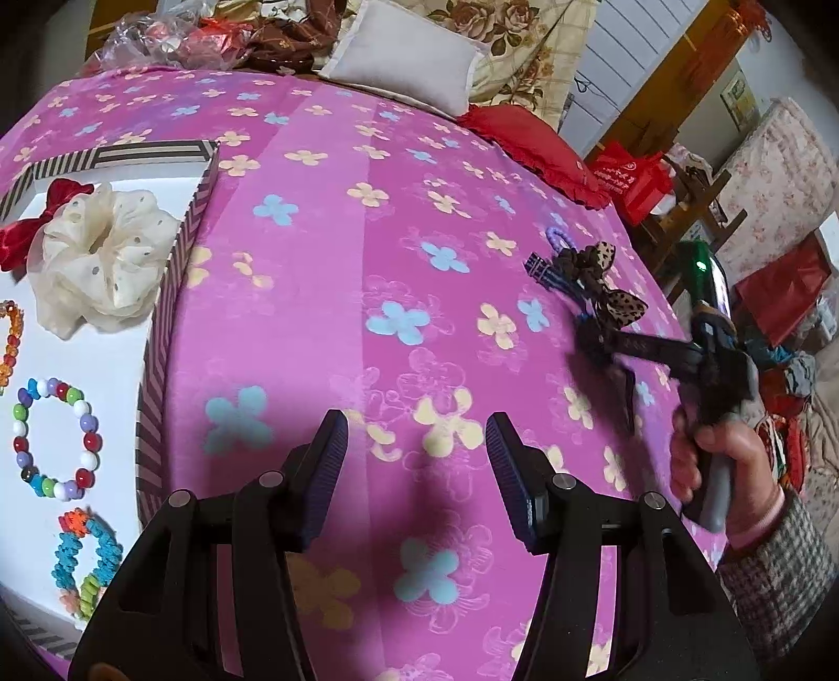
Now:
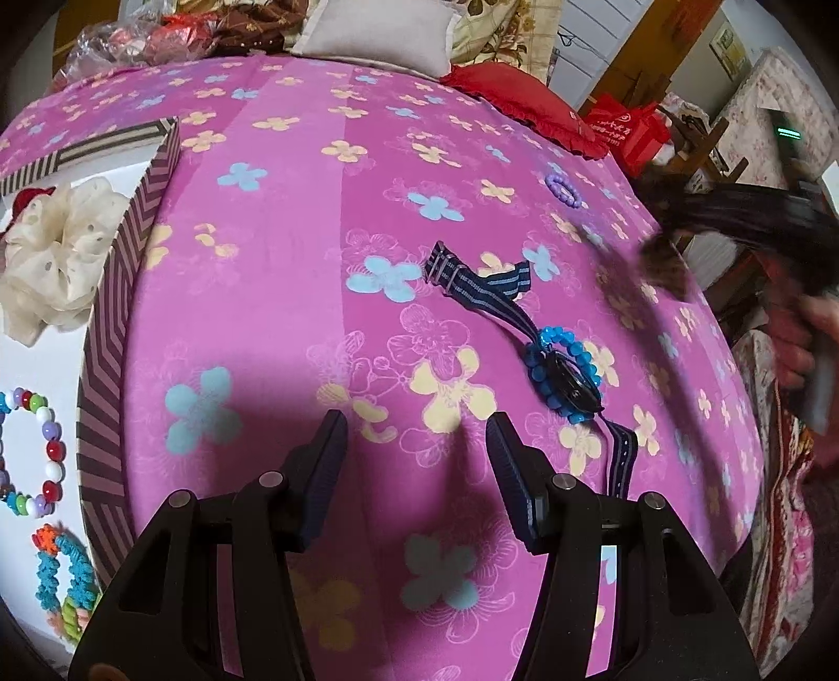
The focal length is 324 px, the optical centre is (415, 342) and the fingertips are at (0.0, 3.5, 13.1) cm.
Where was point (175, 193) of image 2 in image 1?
[213, 216]
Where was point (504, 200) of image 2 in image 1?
[506, 253]
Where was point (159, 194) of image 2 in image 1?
[200, 216]
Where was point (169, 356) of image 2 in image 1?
[210, 371]
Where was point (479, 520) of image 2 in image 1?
[462, 530]
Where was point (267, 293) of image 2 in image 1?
[298, 326]
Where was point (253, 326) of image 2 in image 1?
[285, 353]
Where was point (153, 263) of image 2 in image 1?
[194, 283]
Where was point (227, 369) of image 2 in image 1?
[263, 389]
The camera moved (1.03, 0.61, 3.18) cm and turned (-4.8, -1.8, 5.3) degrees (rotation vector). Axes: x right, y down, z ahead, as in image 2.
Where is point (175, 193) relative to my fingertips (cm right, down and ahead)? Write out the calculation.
Match in image 1: (213, 216)
Lens distortion: too large to triangulate
Estimated depth ≈ 15.7 cm
Right of the camera ≈ -16.2 cm
Down from the camera ≈ -10.1 cm
Offset = (right, down, depth) − fingertips = (-16.2, -10.1, 15.7) − (0.0, 3.5, 13.1) = (-16.2, -13.6, 2.6) cm
Between the fingers? no
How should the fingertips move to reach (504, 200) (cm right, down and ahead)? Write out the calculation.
Match in image 1: (506, 253)
Lens distortion: too large to triangulate
Estimated depth ≈ 28.2 cm
Right of the camera ≈ 8.6 cm
Down from the camera ≈ -13.7 cm
Offset = (right, down, depth) − fingertips = (8.6, -13.7, 28.2) − (0.0, 3.5, 13.1) = (8.6, -17.2, 15.1) cm
Between the fingers? no
